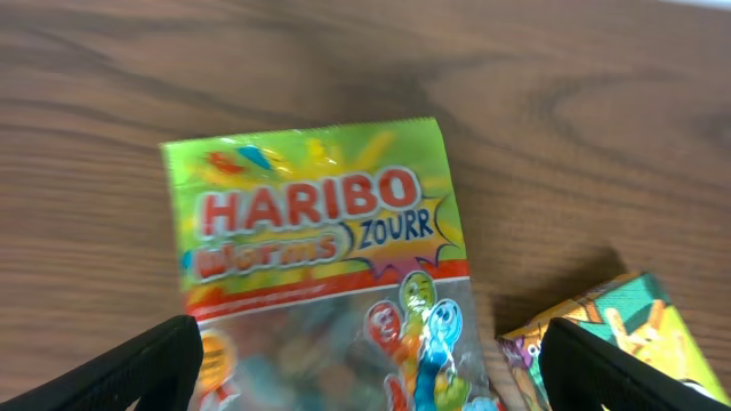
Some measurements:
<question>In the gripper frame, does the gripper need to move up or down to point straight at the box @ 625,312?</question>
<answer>The gripper should go down.</answer>
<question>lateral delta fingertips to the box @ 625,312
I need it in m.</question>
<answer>Best guess: 0.120 metres to the right.</answer>
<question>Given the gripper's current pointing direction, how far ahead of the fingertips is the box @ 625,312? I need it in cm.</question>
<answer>I'd say 6.1 centimetres.</answer>
